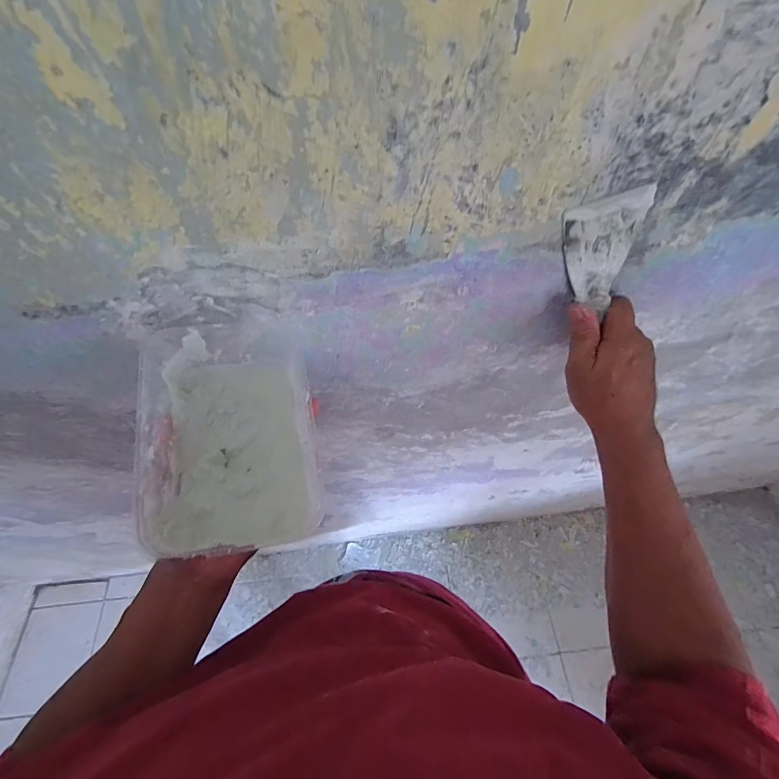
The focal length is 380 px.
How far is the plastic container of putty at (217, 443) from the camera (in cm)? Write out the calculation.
Opposite edges: (194, 329), (194, 556)
Real size ≈ 18.0 cm
Size in pixels = 556 - 329 = 227 px
Depth = focal length × real size / size in pixels = 380 × 18.0 / 227 = 30.1 cm
